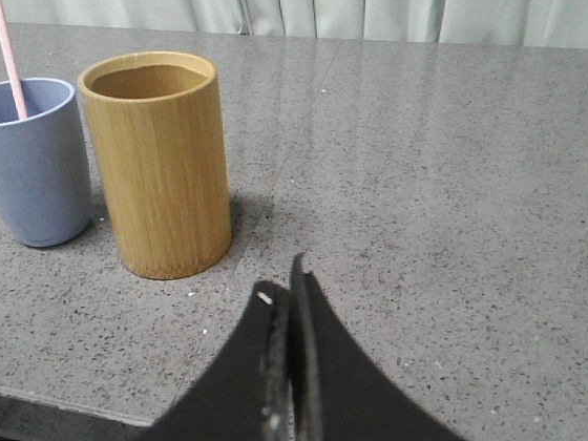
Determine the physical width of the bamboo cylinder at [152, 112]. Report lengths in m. roughly 0.076 meters
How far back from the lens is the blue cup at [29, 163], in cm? roughly 33.2 centimeters
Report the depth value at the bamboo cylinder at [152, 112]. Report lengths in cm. roughly 28.3 centimeters
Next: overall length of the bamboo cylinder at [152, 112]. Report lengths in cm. roughly 15.1 centimeters
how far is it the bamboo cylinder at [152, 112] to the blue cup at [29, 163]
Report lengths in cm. roughly 10.5 centimeters
